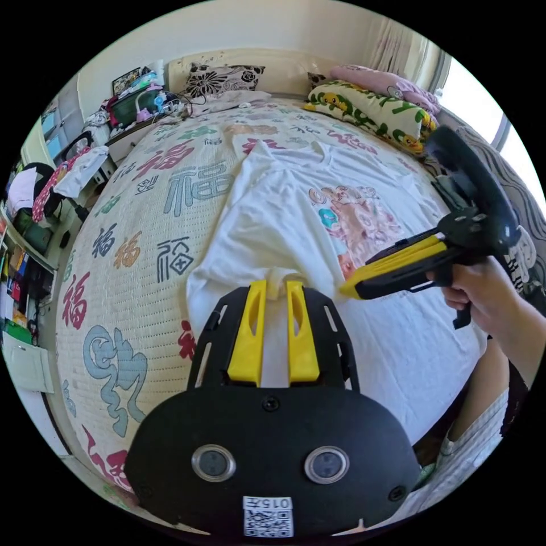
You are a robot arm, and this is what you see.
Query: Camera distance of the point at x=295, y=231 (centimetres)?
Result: About 25.3 cm.
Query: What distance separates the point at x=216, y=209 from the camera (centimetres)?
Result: About 26.2 cm.
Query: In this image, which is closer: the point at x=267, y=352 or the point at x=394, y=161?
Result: The point at x=267, y=352.
